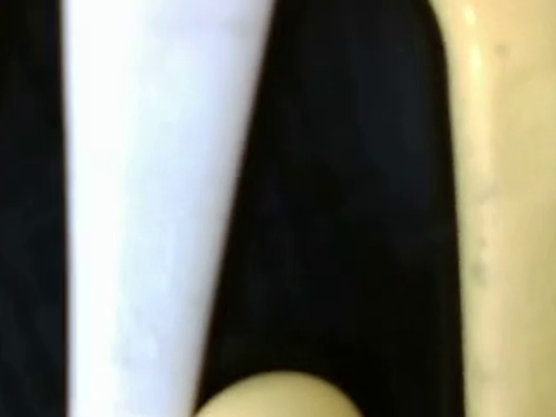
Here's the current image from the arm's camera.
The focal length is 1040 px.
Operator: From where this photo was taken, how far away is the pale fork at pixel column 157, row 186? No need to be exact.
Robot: ~11 centimetres
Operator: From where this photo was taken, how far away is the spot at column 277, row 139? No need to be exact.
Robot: ~11 centimetres
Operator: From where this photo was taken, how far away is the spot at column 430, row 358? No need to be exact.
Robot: ~12 centimetres
